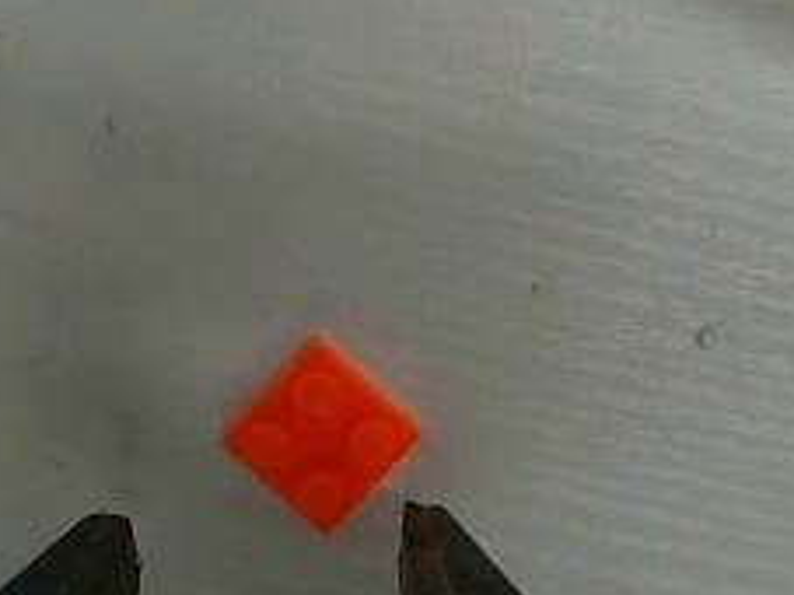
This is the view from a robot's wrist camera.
1. What's the grasp width for the small orange lego seen at (320, 435)?
1.6 cm
